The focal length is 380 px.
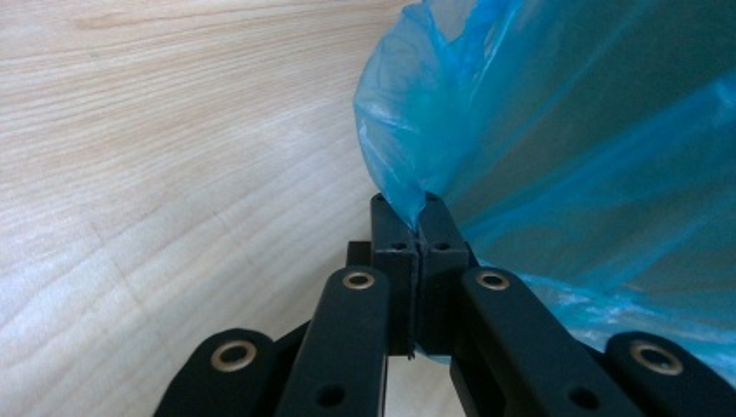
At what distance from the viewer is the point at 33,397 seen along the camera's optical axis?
0.345 feet

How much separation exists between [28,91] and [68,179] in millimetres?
41

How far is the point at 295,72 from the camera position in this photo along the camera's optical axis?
0.191 m

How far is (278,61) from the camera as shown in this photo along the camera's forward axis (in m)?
0.190

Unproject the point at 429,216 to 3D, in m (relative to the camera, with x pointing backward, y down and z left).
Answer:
(-0.098, 0.002, -0.016)

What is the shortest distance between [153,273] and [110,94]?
79mm

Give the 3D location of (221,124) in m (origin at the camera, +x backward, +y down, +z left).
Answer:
(-0.163, -0.037, 0.064)

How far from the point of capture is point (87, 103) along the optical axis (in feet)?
0.482

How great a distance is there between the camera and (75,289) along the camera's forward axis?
0.119 m

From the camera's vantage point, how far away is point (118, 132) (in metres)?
0.146

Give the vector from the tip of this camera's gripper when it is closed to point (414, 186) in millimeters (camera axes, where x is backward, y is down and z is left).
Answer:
(-3, -14, -5)

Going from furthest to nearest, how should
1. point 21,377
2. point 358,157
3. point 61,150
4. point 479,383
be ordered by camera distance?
point 358,157
point 61,150
point 21,377
point 479,383

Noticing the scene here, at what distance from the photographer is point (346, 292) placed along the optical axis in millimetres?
71

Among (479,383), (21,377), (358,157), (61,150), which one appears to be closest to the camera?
(479,383)

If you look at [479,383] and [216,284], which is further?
[216,284]

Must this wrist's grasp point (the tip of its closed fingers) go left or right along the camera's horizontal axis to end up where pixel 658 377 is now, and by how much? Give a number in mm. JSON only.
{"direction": "right", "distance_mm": 32}

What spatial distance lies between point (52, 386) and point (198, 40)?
149mm

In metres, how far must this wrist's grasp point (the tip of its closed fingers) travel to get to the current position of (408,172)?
0.022

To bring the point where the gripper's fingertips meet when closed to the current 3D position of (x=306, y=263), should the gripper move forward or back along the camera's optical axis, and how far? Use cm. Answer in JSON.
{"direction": "forward", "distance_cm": 3.5}

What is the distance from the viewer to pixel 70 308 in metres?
0.117

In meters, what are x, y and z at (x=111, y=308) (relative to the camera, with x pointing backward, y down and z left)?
(-0.120, 0.032, 0.082)

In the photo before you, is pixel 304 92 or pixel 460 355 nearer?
pixel 460 355

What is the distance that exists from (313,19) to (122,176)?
0.439 ft

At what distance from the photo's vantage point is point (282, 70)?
0.188 meters

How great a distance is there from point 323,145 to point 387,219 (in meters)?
0.089

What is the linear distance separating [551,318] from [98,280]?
133 mm

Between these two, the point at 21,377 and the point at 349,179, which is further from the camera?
the point at 349,179
